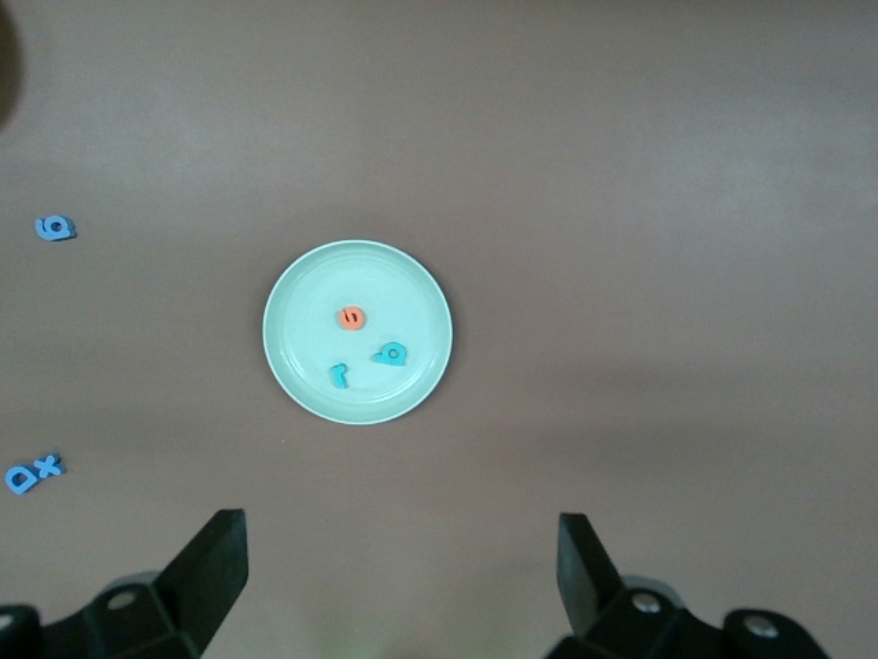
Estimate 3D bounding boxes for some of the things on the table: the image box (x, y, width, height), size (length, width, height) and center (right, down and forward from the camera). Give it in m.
turquoise plate: [263, 240, 190, 184]; [0.194, 0.193, 0.020]; [-0.086, 0.005, 0.575] m

